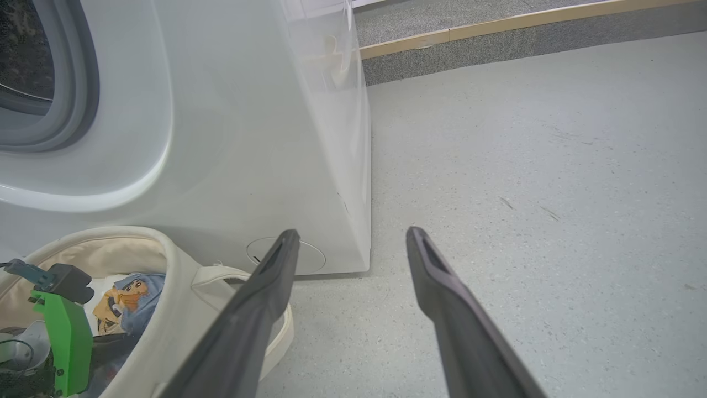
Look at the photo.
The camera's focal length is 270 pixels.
estimated depth of the white front-loading washing machine at pixel (249, 138)	226 mm.
estimated depth of the spot at pixel (65, 33)	182 mm.
estimated depth of the spot at pixel (381, 22)	838 mm.
estimated depth of the spot at pixel (125, 182)	301 mm.
estimated depth of the spot at pixel (527, 33)	748 mm.
estimated depth of the spot at pixel (354, 137)	386 mm.
measured depth of the spot at pixel (459, 74)	816 mm.
